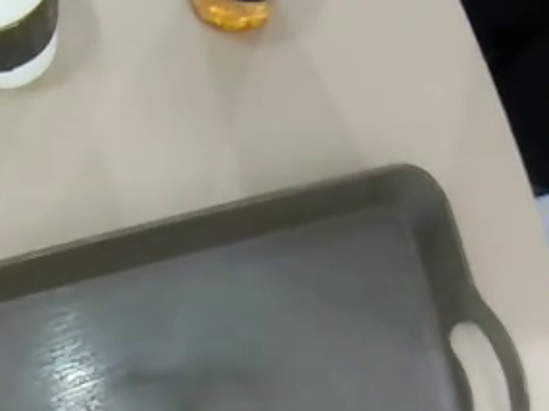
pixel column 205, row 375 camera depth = 15.2 inches
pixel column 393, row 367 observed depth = 16.2 inches
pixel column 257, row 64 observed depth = 17.4 inches
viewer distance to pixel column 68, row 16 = 16.7 inches
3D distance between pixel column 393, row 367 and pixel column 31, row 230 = 9.1 inches
